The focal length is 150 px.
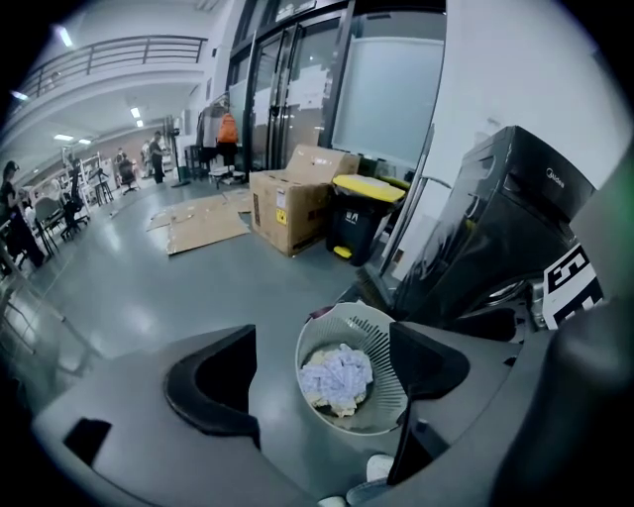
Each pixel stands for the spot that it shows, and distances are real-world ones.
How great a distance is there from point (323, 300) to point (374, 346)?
366 mm

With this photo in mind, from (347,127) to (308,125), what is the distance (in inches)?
18.89

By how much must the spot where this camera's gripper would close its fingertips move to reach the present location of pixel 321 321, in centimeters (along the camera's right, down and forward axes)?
(-0.7, 16.0, 33.0)

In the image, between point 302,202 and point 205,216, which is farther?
point 205,216

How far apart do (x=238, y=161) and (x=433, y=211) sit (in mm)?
3084

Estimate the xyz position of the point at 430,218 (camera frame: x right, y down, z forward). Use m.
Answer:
(0.624, -0.196, 0.740)

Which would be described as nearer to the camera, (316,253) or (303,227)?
(303,227)

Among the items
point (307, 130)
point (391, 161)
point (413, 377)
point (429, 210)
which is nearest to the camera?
point (413, 377)

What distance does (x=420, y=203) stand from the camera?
75.7 cm

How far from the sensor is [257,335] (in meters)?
0.571

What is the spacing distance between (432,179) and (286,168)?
110.9 centimetres

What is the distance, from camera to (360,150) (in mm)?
1257

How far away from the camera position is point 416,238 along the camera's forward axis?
0.852 meters

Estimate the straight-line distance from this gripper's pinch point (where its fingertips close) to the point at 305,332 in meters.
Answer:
0.306

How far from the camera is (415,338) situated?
79 millimetres

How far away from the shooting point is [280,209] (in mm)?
846

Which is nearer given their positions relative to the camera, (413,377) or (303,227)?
(413,377)

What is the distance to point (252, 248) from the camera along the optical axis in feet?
3.369

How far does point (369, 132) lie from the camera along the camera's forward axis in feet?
3.687

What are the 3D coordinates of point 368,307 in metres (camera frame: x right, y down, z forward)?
(0.143, 0.169, 0.434)

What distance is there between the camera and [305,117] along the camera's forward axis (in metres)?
1.351

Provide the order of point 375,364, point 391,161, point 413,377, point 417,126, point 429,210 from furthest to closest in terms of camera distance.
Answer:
1. point 391,161
2. point 417,126
3. point 429,210
4. point 375,364
5. point 413,377

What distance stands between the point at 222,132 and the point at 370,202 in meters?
2.320

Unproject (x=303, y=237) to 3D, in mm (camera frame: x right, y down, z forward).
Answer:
(-122, -107, 1032)

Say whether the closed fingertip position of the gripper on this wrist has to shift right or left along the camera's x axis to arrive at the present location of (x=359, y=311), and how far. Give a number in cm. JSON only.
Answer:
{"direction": "right", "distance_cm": 11.2}

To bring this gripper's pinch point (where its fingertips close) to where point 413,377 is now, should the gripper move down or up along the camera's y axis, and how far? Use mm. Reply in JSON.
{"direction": "down", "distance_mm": 31}

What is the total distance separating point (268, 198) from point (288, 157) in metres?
1.274
